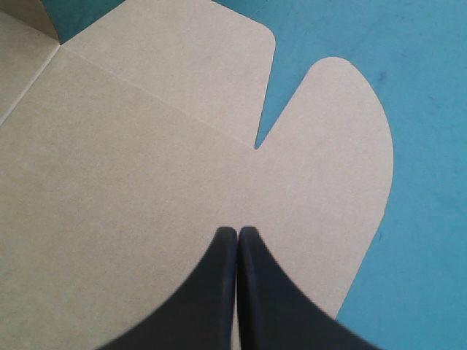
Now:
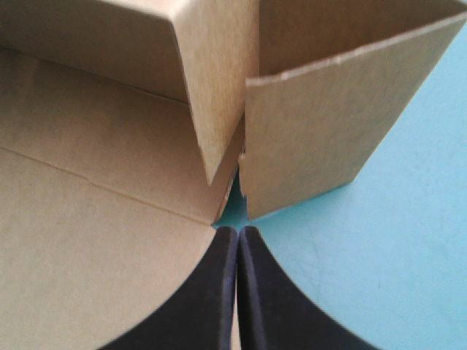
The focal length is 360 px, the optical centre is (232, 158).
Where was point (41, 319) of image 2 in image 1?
out of view
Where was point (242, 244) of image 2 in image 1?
on the gripper
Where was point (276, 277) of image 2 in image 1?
on the gripper
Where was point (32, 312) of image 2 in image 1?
out of view
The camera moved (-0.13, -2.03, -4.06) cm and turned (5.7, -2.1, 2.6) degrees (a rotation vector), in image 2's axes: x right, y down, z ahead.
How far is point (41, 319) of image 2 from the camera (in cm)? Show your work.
Match in image 1: out of view, so can't triangulate
Depth ≈ 28.8 cm
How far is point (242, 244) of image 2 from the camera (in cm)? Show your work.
Match in image 1: it moves with the camera, so can't triangulate
Depth ≈ 10.3 cm
